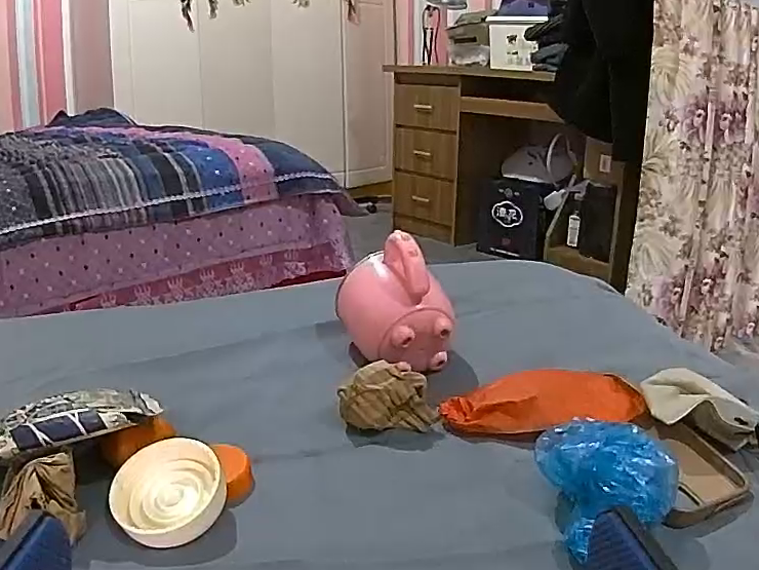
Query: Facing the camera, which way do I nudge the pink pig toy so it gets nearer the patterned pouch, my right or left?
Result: Right
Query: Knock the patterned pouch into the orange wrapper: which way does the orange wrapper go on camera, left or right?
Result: Right
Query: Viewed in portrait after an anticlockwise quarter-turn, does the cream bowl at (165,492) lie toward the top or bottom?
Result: Bottom
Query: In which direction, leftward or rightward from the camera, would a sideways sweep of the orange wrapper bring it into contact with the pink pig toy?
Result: Leftward
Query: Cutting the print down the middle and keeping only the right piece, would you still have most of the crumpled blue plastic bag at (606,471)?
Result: Yes
